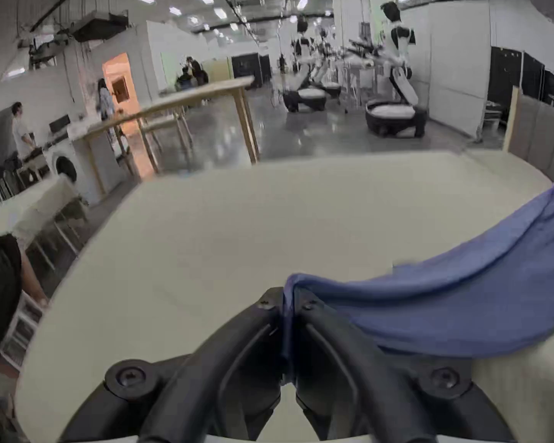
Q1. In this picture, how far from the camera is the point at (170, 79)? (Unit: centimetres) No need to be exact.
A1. 524 cm.

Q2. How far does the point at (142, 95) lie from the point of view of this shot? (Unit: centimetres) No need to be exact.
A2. 496 cm.

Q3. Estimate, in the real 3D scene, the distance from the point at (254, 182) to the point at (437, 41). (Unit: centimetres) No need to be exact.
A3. 321 cm.

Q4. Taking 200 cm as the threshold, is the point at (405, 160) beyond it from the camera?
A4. Nope.

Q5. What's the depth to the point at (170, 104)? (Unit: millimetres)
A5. 1311 mm.

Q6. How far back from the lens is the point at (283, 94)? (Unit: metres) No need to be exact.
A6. 3.14 m.

